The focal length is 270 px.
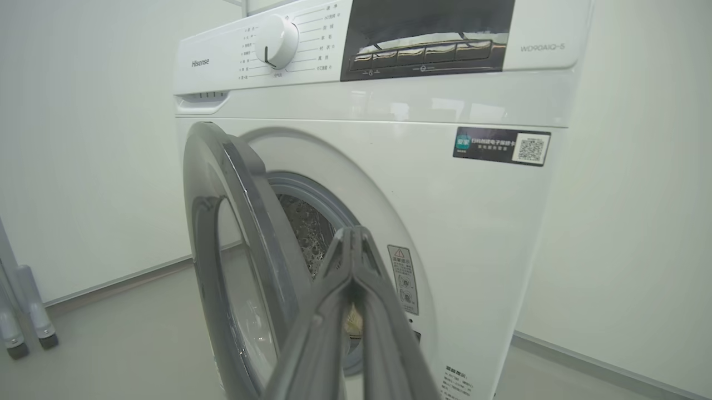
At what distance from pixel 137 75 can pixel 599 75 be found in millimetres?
1419

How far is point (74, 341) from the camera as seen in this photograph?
2.815 feet

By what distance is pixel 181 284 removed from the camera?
122.0 centimetres

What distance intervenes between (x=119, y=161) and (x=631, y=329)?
1683mm

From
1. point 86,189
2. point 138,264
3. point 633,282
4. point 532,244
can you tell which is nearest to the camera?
point 532,244

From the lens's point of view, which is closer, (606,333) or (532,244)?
(532,244)

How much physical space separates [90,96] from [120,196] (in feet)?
1.210

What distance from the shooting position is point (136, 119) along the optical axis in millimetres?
1012

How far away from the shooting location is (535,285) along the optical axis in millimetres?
768

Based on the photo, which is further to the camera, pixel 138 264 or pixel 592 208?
pixel 138 264

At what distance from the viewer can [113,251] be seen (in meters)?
1.067

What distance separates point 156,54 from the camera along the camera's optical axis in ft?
3.293

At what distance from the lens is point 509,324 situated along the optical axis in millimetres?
225

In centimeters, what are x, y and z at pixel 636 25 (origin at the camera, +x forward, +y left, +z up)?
(54.6, -60.1, 37.5)

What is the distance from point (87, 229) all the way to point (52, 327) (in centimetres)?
34.0

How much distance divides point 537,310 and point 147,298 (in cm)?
141.3

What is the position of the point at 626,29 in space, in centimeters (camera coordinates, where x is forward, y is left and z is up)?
(55.7, -58.6, 37.0)

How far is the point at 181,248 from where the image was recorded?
125.0 centimetres

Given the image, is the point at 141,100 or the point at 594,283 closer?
the point at 594,283

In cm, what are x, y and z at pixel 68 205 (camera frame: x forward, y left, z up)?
(93.5, 101.4, -1.8)

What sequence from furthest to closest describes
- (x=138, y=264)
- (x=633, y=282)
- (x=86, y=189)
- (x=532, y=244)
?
(x=138, y=264)
(x=86, y=189)
(x=633, y=282)
(x=532, y=244)

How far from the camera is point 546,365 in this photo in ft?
2.599

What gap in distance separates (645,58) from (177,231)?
1626 mm
